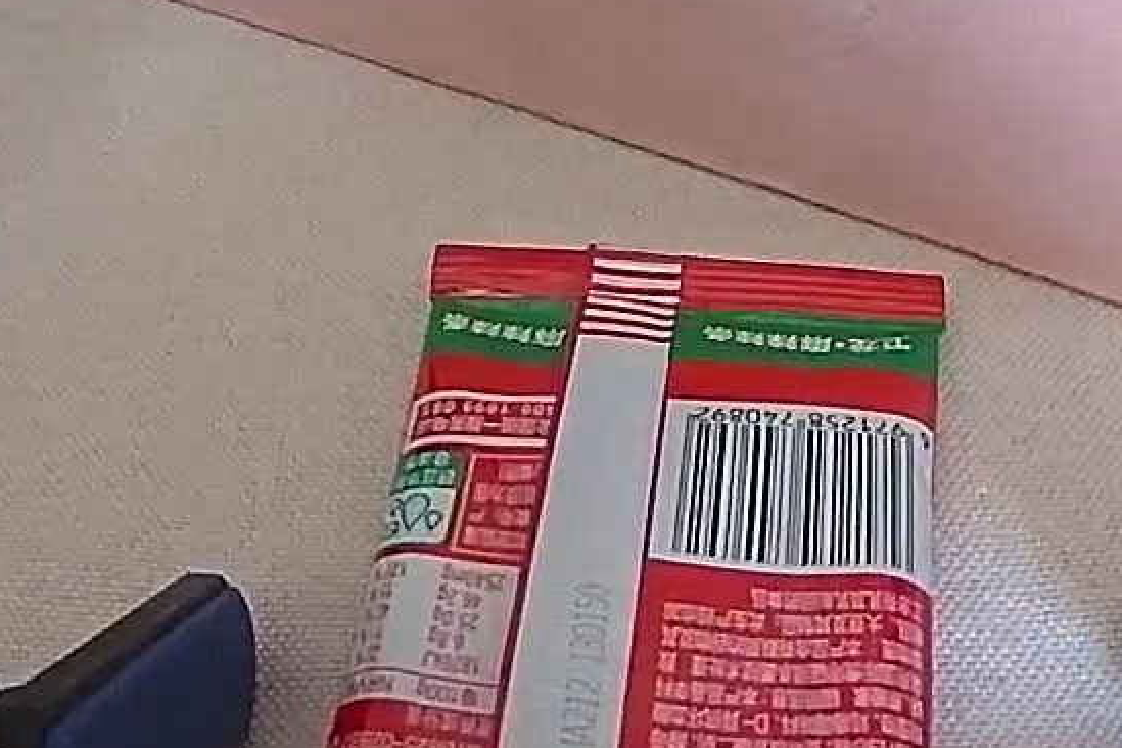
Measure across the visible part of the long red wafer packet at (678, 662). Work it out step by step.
True size: about 5.6 cm
Edges: (359, 653), (929, 670)
Size in pixels = sqrt((929 - 359)^2 + (670 - 653)^2) = 570 px
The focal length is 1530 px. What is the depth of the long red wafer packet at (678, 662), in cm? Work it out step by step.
Depth = focal length * true size / size in pixels = 1530 * 5.6 / 570 = 15.0 cm
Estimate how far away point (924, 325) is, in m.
0.179
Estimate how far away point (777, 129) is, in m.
0.198
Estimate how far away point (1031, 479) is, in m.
0.168
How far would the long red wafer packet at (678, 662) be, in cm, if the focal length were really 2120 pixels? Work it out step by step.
Depth = focal length * true size / size in pixels = 2120 * 5.6 / 570 = 20.8 cm
